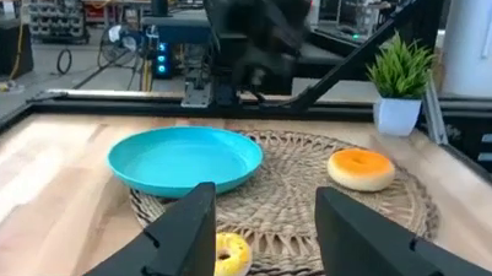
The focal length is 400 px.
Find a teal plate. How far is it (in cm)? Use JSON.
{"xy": [187, 158], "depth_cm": 50.0}
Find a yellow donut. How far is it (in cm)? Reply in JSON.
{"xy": [232, 258], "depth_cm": 31.9}
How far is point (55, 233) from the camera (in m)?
0.36
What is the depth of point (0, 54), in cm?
335.2
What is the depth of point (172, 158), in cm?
49.7
